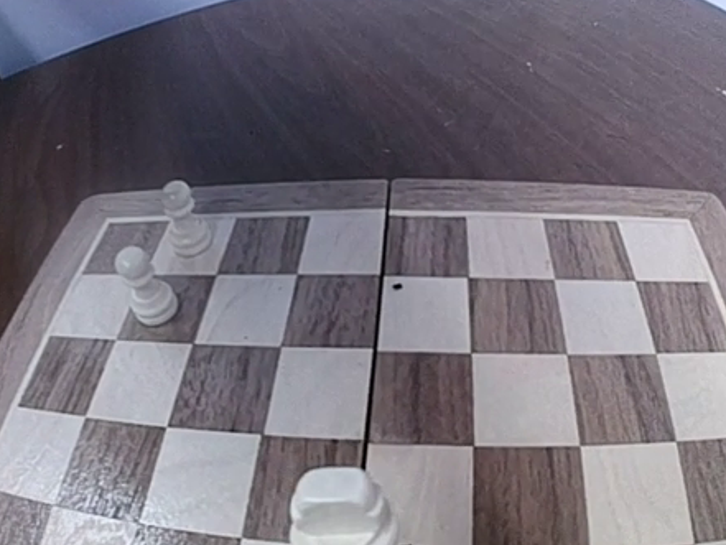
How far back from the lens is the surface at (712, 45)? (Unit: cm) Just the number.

37.2

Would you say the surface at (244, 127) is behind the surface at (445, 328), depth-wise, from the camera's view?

yes

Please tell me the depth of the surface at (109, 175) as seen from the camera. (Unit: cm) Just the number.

29.2

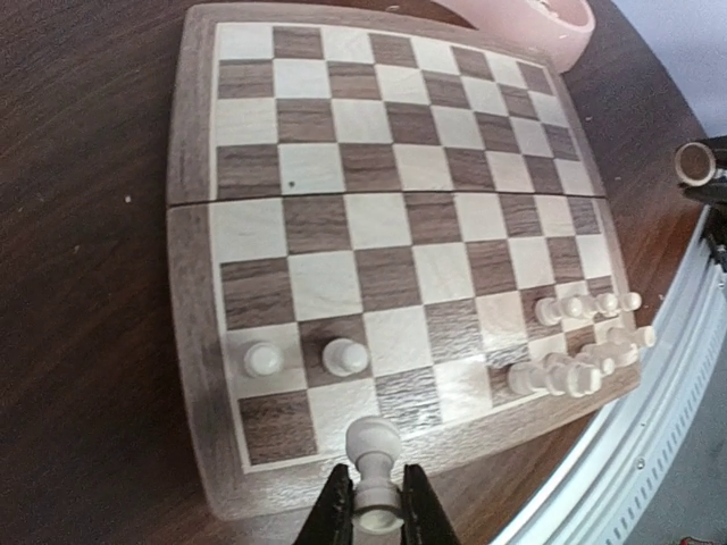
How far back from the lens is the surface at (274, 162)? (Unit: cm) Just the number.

17.4

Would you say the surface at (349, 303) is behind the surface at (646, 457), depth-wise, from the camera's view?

no

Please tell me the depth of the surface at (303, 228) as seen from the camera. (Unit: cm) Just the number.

17.3

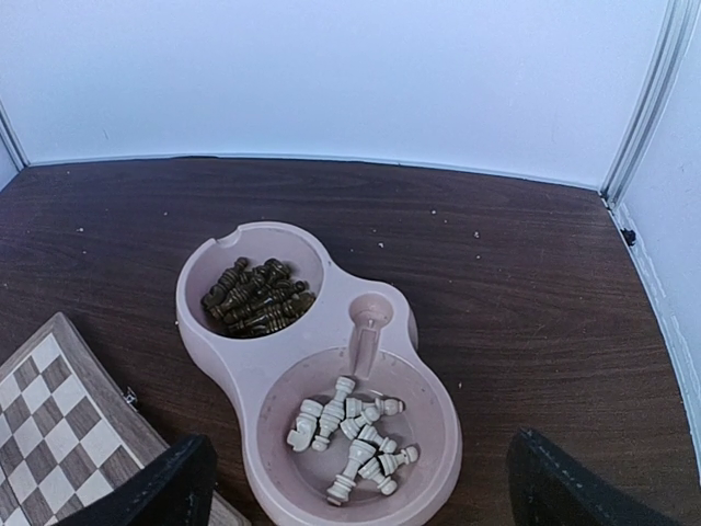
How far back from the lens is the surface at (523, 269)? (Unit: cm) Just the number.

38.1

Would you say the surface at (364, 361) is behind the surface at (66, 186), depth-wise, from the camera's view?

no

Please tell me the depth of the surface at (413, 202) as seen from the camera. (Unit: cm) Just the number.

45.6

